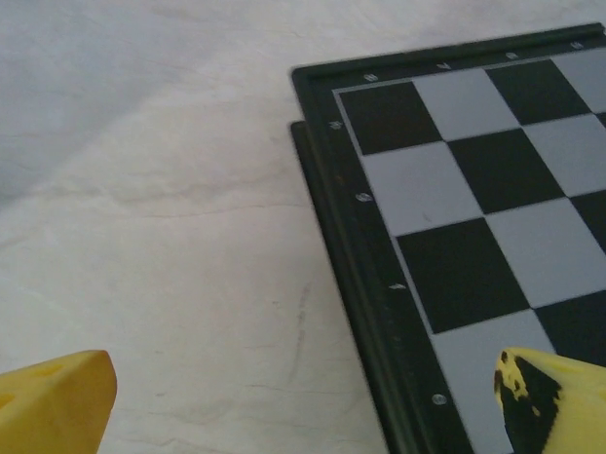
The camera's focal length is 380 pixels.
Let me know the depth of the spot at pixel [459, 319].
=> 139mm.
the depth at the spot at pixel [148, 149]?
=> 216mm.
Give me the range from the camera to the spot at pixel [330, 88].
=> 187mm.
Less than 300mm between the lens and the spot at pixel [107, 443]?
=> Yep.
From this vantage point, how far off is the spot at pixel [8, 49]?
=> 247mm.
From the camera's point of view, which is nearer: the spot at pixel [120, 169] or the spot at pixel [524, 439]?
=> The spot at pixel [524, 439].
